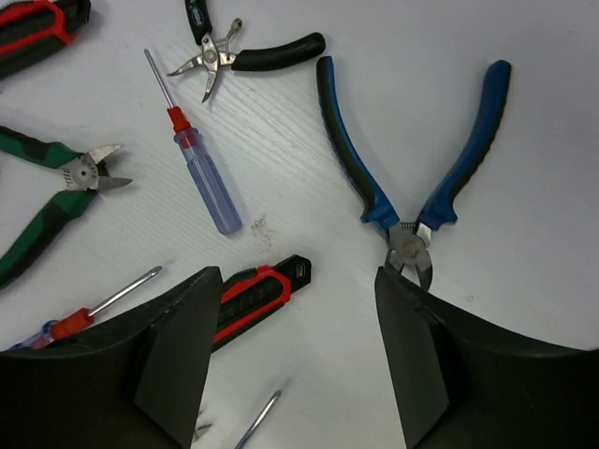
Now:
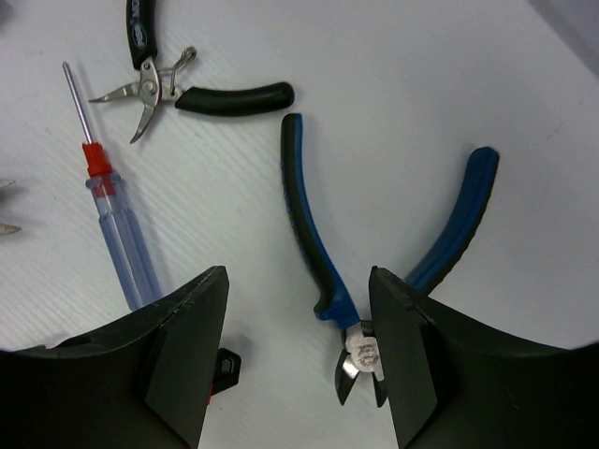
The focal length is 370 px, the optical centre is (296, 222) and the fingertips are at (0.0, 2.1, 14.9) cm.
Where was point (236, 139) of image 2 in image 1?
[282, 88]
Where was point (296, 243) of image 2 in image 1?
[339, 163]
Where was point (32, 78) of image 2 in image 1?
[123, 66]
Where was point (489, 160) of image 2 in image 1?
[502, 72]
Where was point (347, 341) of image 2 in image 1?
[391, 239]
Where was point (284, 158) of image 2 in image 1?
[321, 94]
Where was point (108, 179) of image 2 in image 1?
[189, 132]
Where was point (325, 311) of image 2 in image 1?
[368, 214]
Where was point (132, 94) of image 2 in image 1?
[198, 64]
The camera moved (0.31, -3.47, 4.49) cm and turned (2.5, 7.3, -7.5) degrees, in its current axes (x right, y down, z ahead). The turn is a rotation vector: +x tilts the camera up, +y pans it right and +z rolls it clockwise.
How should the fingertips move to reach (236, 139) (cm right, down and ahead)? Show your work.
In image 1: (282, 88)
Lens distortion: small
Without the rotation = (282, 88) rotated by (-2.5, -7.3, 7.5) degrees = (252, 101)
Disparity in y = 101 - 139 = -38 px
Pixels from centre = 101 - 222 = -121 px
Depth = (focal length * move down - pixels from centre * move ahead) / disparity = (370 * (-3.47) - (-121) * 4.49) / (-38) = (-1283.9 - (-543.29)) / (-38) = -740.61 / (-38) = 19.5 cm
Right of the camera = (x - centre x) * depth / focal length = (236 - 296) * 19.5 / 370 = -3.2 cm
Down from the camera = (y - centre y) * depth / focal length = (139 - 222) * 19.5 / 370 = -4.4 cm
From the fingertips = (right, down, depth) - fingertips = (-3.2, -4.4, 19.5) - (0.0, 2.1, 14.9) = (-3.2, -6.5, 4.6) cm
Would closing now pinch that exact spot? no
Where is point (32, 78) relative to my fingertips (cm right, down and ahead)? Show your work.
In image 1: (123, 66)
Lens distortion: small
Without the rotation = (123, 66) rotated by (-2.5, -7.3, 7.5) degrees = (88, 50)
Disparity in x = 88 - 32 = 56 px
Pixels from centre = 88 - 296 = -208 px
Depth = (focal length * move right - pixels from centre * move ahead) / disparity = (370 * 0.31 - (-208) * 4.49) / 56 = (114.7 - (-933.92)) / 56 = 1048.62 / 56 = 18.7 cm
Right of the camera ≈ -13.5 cm
Down from the camera ≈ -7.5 cm
From the fingertips = (right, down, depth) - fingertips = (-13.5, -7.5, 18.7) - (0.0, 2.1, 14.9) = (-13.5, -9.6, 3.8) cm
Would closing now pinch that exact spot? no
